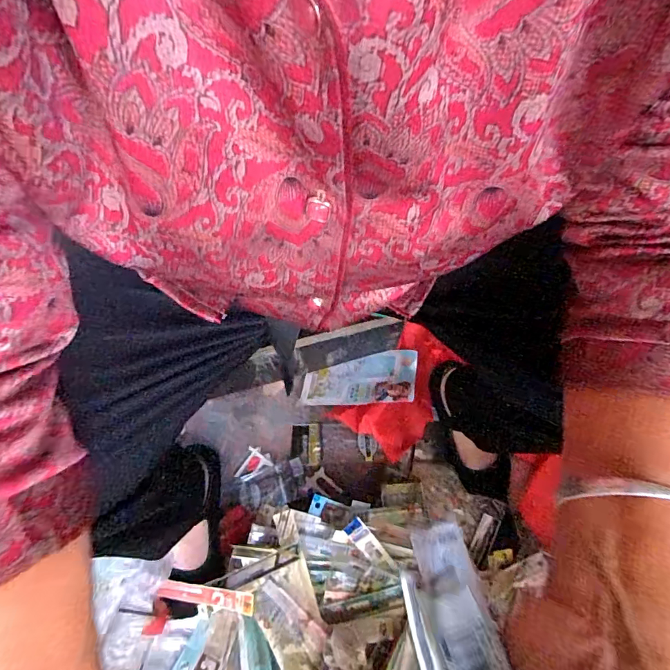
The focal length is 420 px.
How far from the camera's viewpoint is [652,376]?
0.18 meters

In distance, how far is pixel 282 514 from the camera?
0.53 meters

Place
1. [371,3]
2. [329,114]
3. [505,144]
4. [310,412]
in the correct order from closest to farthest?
[371,3]
[329,114]
[505,144]
[310,412]

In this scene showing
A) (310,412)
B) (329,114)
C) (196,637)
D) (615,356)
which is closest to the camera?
(329,114)

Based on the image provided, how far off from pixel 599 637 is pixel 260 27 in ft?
0.76

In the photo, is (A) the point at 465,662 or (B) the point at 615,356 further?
(B) the point at 615,356

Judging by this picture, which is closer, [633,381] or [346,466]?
[633,381]

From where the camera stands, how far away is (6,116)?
0.13 meters

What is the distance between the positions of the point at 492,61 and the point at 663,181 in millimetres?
100

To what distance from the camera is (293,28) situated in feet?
0.41

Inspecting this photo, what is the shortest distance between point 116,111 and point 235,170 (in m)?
0.04

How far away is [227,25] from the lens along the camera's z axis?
5.31 inches

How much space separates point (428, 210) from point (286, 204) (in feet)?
0.22

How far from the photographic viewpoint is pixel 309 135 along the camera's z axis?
154 mm

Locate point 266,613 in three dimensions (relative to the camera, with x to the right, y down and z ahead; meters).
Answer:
(-0.087, 0.354, 0.520)

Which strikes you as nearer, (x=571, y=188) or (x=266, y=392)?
(x=571, y=188)

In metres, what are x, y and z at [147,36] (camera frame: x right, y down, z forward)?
(-0.052, -0.083, 0.127)

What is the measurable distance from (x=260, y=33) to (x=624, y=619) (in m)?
0.23

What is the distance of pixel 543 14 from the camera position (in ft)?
0.45

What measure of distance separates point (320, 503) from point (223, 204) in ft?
1.53

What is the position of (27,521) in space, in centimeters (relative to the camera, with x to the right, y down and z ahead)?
(-12.0, 7.3, 16.6)

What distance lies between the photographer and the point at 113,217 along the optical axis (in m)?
0.18

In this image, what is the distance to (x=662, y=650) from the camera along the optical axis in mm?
142
